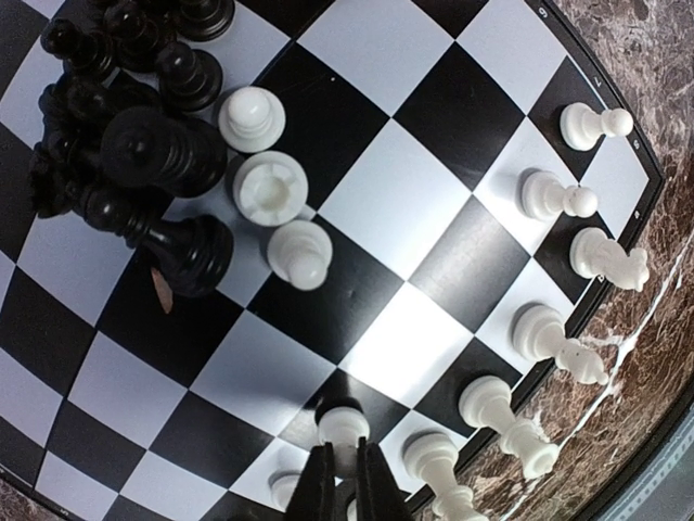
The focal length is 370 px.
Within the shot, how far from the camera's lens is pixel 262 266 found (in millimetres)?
95

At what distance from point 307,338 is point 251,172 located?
48mm

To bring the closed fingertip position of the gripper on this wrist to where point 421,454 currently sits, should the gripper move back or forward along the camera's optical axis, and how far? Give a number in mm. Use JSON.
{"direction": "forward", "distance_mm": 20}

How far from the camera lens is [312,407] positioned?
4.23 inches

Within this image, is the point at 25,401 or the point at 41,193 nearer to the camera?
the point at 41,193

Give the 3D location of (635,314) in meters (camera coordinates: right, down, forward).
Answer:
(0.157, 0.027, 0.151)

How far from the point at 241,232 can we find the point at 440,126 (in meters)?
0.060

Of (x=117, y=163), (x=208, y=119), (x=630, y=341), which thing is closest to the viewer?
(x=117, y=163)

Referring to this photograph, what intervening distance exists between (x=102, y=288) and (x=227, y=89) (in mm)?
62

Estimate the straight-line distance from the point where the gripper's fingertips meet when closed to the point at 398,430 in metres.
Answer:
0.030

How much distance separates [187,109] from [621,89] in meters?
0.172

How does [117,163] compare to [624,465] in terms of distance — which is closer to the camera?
[117,163]

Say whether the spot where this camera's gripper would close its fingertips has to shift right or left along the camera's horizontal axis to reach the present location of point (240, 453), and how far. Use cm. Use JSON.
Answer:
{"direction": "left", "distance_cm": 3.4}

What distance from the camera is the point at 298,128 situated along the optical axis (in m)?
0.088

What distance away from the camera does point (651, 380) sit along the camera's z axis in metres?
0.170

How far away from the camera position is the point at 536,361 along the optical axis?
0.396 feet

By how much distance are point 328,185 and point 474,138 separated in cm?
4.4

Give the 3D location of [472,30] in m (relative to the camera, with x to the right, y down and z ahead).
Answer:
(0.039, -0.067, 0.089)

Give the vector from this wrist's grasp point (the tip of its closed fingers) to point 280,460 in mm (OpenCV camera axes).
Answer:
(-21, 12, 18)

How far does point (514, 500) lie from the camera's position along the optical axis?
168 mm

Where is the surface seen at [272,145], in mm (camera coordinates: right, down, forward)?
(-16, -29, 88)

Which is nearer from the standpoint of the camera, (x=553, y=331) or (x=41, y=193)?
(x=41, y=193)

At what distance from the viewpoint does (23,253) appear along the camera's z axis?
8.1 cm

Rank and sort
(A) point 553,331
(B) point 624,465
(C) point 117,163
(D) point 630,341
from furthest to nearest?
(B) point 624,465, (D) point 630,341, (A) point 553,331, (C) point 117,163

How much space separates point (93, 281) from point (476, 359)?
119 millimetres

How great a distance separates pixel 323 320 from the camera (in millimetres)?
101

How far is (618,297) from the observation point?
0.145 m
